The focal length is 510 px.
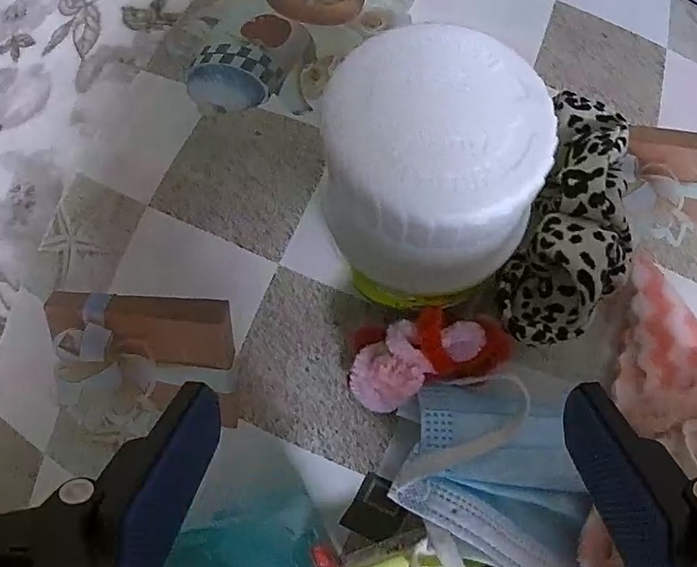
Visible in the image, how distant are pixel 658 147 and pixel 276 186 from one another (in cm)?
17.7

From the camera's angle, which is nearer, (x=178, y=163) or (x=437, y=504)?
(x=437, y=504)

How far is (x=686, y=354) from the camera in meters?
0.159

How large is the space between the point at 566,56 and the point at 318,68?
12.1cm

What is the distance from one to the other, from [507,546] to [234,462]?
4.13 inches

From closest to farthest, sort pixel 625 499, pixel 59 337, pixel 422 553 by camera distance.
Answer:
1. pixel 625 499
2. pixel 422 553
3. pixel 59 337

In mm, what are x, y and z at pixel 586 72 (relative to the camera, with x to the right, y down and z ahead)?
(114, -101, 207)

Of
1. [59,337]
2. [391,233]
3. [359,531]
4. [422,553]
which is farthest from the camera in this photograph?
[59,337]

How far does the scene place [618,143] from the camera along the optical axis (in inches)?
5.57

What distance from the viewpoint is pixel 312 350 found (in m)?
0.191

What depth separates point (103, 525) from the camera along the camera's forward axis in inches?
2.74

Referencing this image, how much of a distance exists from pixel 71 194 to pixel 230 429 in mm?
134

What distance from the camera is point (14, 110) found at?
23.0 centimetres

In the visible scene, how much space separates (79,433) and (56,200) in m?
0.111

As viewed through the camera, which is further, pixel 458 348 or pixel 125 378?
pixel 125 378

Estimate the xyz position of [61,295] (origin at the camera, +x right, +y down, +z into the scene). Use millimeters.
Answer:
(-132, 7, 203)

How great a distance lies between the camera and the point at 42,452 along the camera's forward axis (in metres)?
0.188

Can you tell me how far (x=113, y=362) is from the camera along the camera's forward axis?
0.640ft

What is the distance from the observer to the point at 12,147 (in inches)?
8.84

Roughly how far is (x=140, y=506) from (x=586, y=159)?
15.1 centimetres

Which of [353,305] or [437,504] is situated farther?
[353,305]

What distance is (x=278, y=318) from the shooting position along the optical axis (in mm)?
194

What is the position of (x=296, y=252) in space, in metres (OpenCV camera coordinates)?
(-0.021, -0.012, 0.199)
